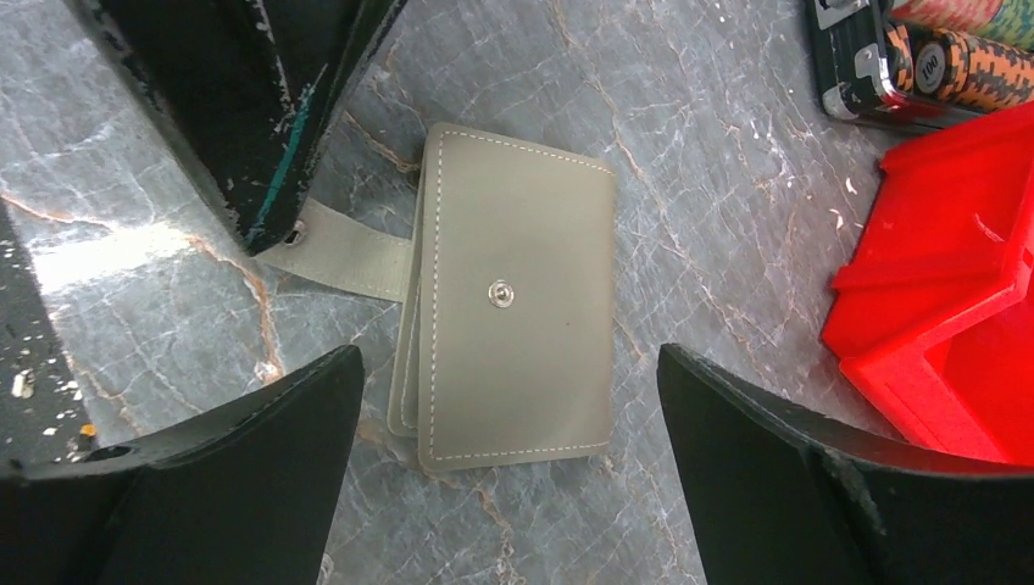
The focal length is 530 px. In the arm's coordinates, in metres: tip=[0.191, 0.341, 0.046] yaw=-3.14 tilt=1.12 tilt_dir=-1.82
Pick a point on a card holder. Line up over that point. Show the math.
Card holder: pixel (500, 274)
Spot straight below the gripper: (487, 357)
Offset right in the picture ≈ 0.004 m
Offset up in the picture ≈ 0.026 m
Picture right, in the arm's axes = (cos(yaw), sin(yaw)) = (cos(-3.14), sin(-3.14)) = (-1.000, -0.002)
Picture up, in the arm's axes = (-sin(yaw), cos(yaw)) = (0.002, -1.000)
Move = offset right × picture right + offset up × picture up = 0.004 × (-1.000, -0.002) + 0.026 × (0.002, -1.000) = (-0.004, -0.026) m
New position = tip + move = (0.191, 0.341) + (-0.004, -0.026) = (0.187, 0.315) m
Length of the move = √((-0.004)² + (-0.026)²) = 0.026 m
Lined up before the move (within 0.02 m)? 0.026 ≥ 0.02, so no
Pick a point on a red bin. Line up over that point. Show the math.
Red bin: pixel (928, 334)
Spot straight below the gripper: (487, 357)
Offset right in the picture ≈ 0.179 m
Offset up in the picture ≈ 0.012 m
Picture right, in the arm's axes = (cos(yaw), sin(yaw)) = (cos(-3.14), sin(-3.14)) = (-1.000, -0.002)
Picture up, in the arm's axes = (-sin(yaw), cos(yaw)) = (0.002, -1.000)
Move = offset right × picture right + offset up × picture up = 0.179 × (-1.000, -0.002) + 0.012 × (0.002, -1.000) = (-0.179, -0.012) m
New position = tip + move = (0.191, 0.341) + (-0.179, -0.012) = (0.012, 0.329) m
Length of the move = √((-0.179)² + (-0.012)²) = 0.179 m
Lined up before the move (within 0.02 m)? 0.179 ≥ 0.02, so no
